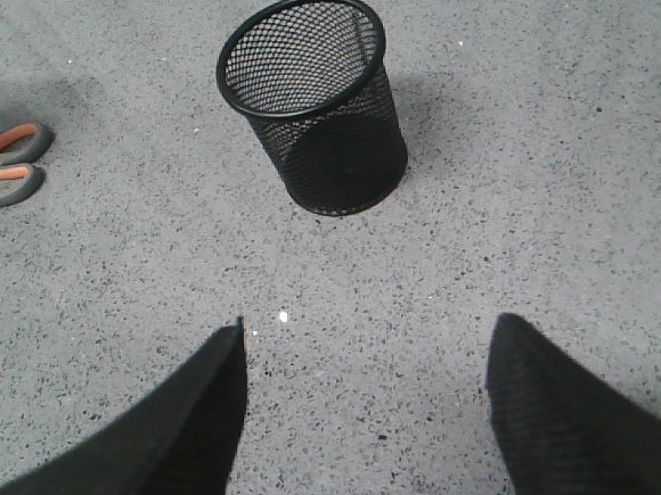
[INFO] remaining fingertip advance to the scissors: 30.7 centimetres
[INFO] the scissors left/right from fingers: Left 25.8 centimetres
